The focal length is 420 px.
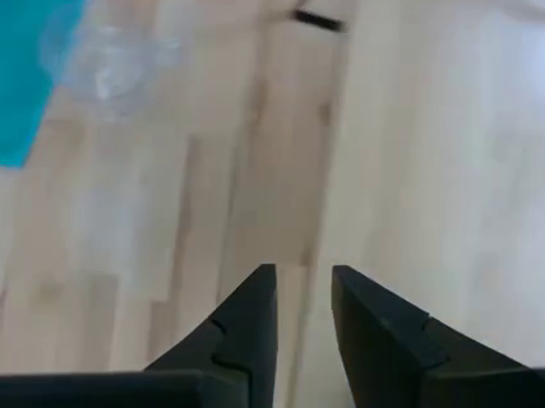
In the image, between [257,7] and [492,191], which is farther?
[257,7]

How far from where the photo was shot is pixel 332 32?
421 mm

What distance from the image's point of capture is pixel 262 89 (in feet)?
1.32

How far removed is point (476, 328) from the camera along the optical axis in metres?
0.29

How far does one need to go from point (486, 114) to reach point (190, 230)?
261mm

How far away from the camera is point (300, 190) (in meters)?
0.41

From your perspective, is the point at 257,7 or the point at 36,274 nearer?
the point at 36,274

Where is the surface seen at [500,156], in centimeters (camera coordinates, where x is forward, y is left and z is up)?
(29.1, -16.1, 3.4)

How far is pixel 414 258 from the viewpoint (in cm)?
27.5

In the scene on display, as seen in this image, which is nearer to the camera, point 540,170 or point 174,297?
point 540,170

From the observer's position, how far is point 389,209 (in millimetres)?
271

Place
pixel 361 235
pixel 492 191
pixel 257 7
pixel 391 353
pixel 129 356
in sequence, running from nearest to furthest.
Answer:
pixel 391 353
pixel 361 235
pixel 492 191
pixel 129 356
pixel 257 7

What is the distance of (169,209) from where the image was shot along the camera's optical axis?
0.38 m

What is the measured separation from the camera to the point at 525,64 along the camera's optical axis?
29.7 centimetres

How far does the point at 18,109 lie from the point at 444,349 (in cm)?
38.3

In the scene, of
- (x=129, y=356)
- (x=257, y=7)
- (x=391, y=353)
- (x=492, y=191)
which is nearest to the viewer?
(x=391, y=353)

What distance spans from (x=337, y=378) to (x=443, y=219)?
12.6cm

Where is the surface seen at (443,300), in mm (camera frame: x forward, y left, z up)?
(280, -116, -65)

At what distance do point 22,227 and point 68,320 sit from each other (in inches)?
3.50

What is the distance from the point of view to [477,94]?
11.31 inches

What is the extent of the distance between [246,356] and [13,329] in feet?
1.21

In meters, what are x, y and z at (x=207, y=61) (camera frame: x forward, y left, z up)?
(0.390, 0.061, 0.133)

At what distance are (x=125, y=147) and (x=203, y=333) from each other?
13.19 inches
